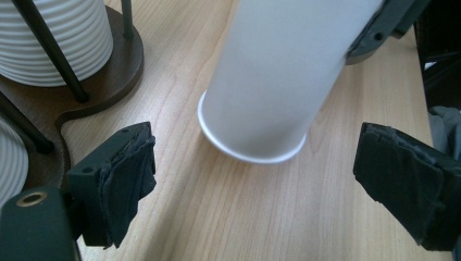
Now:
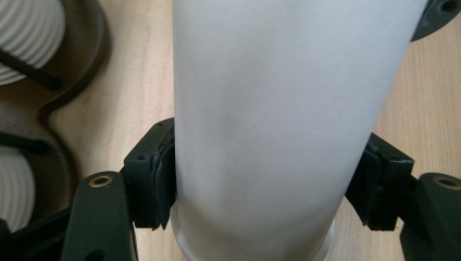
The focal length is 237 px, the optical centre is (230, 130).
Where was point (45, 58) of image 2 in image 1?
[87, 74]
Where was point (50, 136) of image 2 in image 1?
[60, 139]
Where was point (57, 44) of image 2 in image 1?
[98, 68]
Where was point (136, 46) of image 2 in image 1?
[161, 88]
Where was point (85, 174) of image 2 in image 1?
hidden
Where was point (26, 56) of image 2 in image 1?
[72, 69]
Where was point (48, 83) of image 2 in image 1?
[79, 94]
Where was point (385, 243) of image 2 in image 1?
out of view
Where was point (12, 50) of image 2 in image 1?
[65, 62]
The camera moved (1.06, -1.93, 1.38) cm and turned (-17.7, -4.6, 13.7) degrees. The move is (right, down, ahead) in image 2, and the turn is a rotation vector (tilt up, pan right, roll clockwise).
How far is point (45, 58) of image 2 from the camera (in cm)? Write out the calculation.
Match in image 1: (87, 74)
Lens distortion: small
Corrected for the turn = (87, 74) rotated by (17.7, 4.6, -13.7) degrees = (80, 31)
Shift in x = 80 - 45 = 35 px
Pixels from centre = 80 - 230 = -150 px
Depth = (focal length * move right - pixels from centre * move ahead) / shift = (237 * 1.06 - (-150) * 1.38) / 35 = (251.22 - (-207)) / 35 = 458.22 / 35 = 13.1 cm
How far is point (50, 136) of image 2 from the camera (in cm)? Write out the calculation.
Match in image 1: (60, 139)
Lens distortion: small
Corrected for the turn = (60, 139) rotated by (17.7, 4.6, -13.7) degrees = (84, 103)
Shift in x = 84 - 50 = 34 px
Pixels from centre = 84 - 230 = -146 px
Depth = (focal length * move right - pixels from centre * move ahead) / shift = (237 * 1.06 - (-146) * 1.38) / 34 = (251.22 - (-201.48)) / 34 = 452.7 / 34 = 13.3 cm
